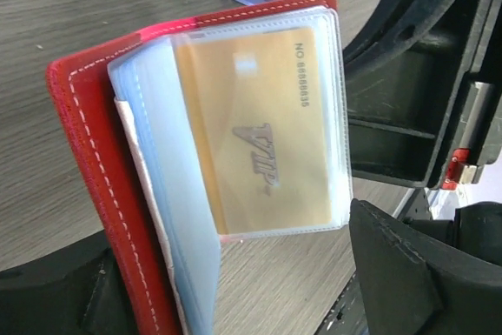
**Measured horizontally, which is nearer the right border of the photo: the orange-gold card @ 249,75 or the wallet?**
the orange-gold card

**Which is nearer the left edge of the frame, the wallet or the orange-gold card @ 249,75?**
the wallet

